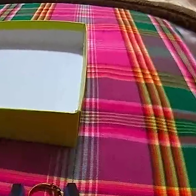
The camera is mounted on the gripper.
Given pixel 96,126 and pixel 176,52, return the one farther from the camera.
Pixel 176,52 is more distant.
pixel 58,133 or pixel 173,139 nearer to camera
That's pixel 58,133.
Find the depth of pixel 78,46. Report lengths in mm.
It's roughly 244 mm from the lens.
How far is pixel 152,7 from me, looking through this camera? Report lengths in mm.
Roughly 516 mm from the viewpoint.
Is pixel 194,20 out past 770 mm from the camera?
no
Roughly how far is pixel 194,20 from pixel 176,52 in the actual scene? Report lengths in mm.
I'd say 321 mm.
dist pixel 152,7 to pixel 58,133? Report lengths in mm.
My estimate is 499 mm.
